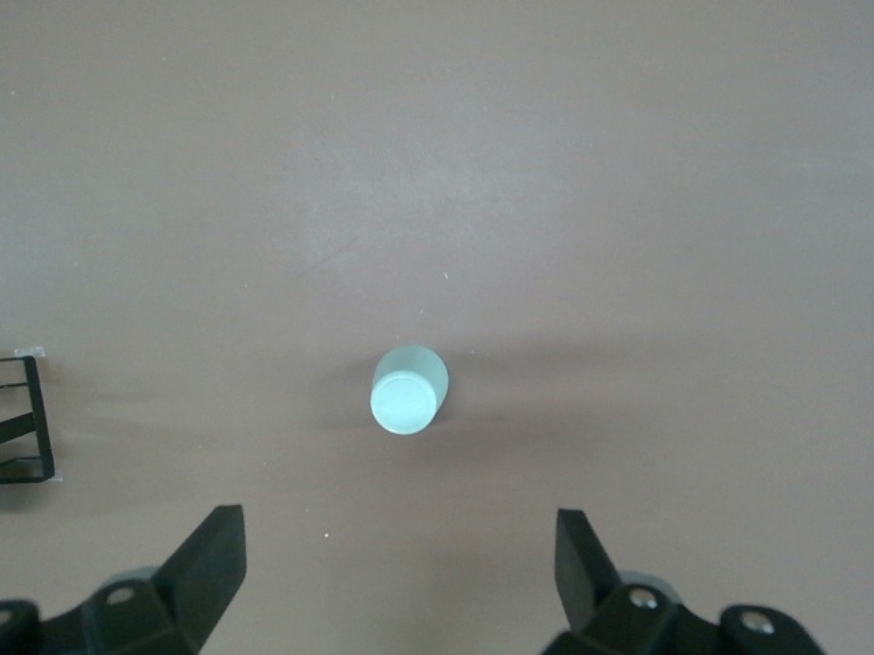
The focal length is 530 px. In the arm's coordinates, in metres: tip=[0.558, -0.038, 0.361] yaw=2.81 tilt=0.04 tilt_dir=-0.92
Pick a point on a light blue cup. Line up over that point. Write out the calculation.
Light blue cup: at (411, 378)
Spot straight below the gripper: (437, 357)
Gap right in the picture ≈ -0.020 m
Gap up in the picture ≈ -0.007 m
Picture right, in the arm's axes = (cos(yaw), sin(yaw)) = (cos(2.81), sin(2.81)) = (-0.946, 0.326)
Picture up, in the arm's axes = (-sin(yaw), cos(yaw)) = (-0.326, -0.946)
Move = gap right * picture right + gap up * picture up = -0.020 * (-0.946, 0.326) + (-0.007) * (-0.326, -0.946) = (0.021, 0.000) m
New position = tip + move = (0.558, -0.038) + (0.021, 0.000) = (0.579, -0.038) m
Length of the move = sqrt(0.021^2 + 0.000^2) = 0.021 m
Lined up already (within 0.02 m)? 0.021 >= 0.02, so no
